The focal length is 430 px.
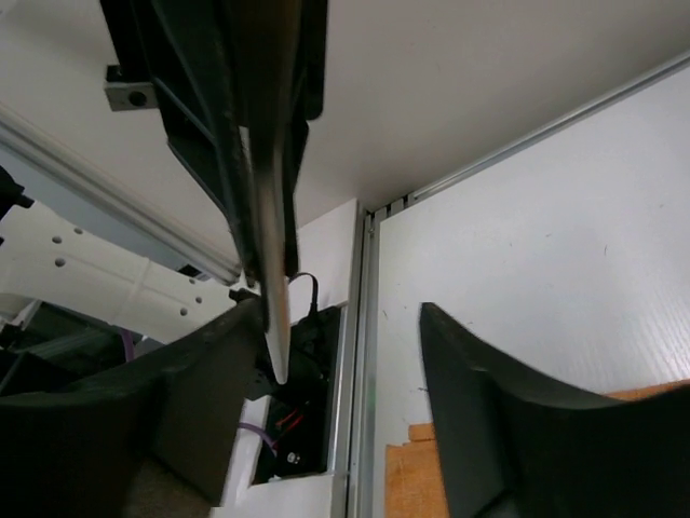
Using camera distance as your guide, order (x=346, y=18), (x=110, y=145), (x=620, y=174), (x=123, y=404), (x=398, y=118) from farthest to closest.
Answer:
(x=110, y=145), (x=398, y=118), (x=346, y=18), (x=620, y=174), (x=123, y=404)

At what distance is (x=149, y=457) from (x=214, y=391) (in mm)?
29

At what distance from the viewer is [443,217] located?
0.518 m

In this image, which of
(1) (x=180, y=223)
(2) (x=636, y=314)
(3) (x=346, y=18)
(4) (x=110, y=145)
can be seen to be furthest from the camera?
(1) (x=180, y=223)

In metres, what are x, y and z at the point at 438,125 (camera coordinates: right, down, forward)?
(0.122, -0.174, 0.547)

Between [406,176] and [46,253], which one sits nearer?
[46,253]

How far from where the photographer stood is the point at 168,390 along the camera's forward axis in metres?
0.075

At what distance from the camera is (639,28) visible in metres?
0.436

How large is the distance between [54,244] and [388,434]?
327 mm

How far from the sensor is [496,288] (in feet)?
1.354

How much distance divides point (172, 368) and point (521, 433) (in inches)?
2.60

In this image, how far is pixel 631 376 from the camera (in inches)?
11.64

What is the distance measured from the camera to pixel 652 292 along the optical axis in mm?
315

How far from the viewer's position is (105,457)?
5.7 cm

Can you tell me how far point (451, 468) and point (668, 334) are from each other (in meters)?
0.293

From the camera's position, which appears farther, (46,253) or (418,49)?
(418,49)

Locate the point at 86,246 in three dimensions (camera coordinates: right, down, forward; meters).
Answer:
(-0.205, -0.010, 0.338)

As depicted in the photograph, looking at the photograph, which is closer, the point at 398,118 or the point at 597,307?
the point at 597,307

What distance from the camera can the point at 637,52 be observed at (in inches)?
17.82

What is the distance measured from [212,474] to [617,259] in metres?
0.363

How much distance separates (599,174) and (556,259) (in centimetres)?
10.0

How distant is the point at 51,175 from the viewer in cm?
61.3

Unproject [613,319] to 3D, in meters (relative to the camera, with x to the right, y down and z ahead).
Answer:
(0.210, 0.048, 0.324)
